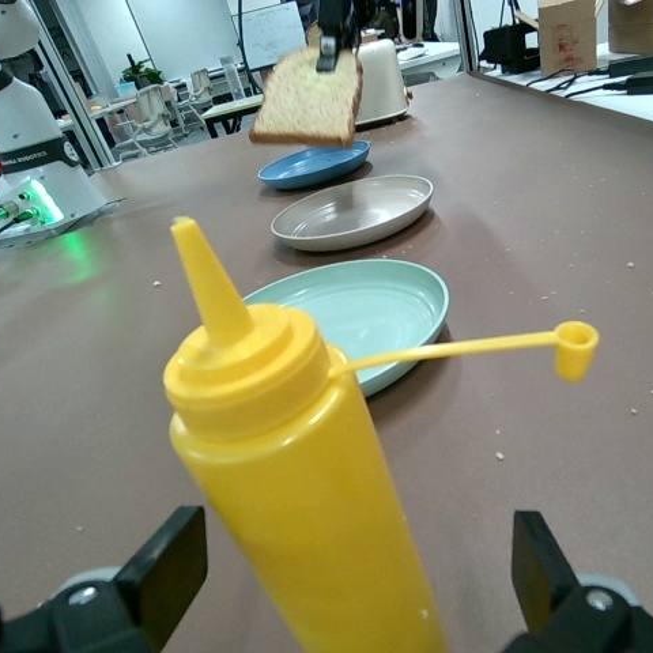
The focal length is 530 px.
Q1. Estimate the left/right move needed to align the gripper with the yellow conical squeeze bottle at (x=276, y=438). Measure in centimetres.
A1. left 1.6 centimetres

